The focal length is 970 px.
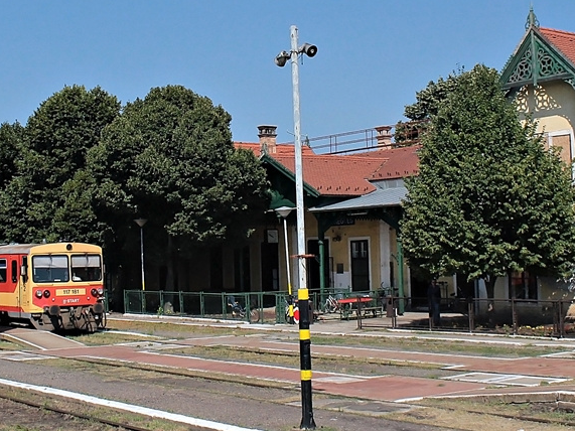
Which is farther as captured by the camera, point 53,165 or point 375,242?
point 53,165

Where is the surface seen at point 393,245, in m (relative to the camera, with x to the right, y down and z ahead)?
(3.95, 1.11, 36.44)

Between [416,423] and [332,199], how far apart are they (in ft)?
82.9

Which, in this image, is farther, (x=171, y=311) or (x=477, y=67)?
(x=171, y=311)

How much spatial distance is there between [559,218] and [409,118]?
1499 inches

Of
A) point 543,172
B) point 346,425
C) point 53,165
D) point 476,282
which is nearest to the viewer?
point 346,425

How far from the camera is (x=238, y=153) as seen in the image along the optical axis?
37788 mm

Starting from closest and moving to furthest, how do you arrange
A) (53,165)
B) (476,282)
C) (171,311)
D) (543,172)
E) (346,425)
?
(346,425), (543,172), (476,282), (171,311), (53,165)

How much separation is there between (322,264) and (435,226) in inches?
387

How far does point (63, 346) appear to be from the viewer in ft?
87.4

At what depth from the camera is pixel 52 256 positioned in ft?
97.9

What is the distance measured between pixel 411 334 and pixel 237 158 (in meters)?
12.6

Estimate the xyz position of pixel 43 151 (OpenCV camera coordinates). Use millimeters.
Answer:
(-12165, -3190, 47954)

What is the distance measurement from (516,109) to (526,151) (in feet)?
6.77

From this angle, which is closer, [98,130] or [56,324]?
[56,324]

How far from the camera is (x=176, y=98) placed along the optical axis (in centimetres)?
4232

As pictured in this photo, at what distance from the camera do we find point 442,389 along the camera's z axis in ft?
55.7

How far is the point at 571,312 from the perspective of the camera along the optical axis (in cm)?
2894

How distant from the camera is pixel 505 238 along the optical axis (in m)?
26.3

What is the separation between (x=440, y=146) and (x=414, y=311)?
31.3 ft

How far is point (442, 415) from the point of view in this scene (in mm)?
14128

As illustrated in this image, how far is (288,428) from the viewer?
13.2 metres

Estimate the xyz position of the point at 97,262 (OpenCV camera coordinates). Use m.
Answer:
(-6.05, 1.49, 30.67)
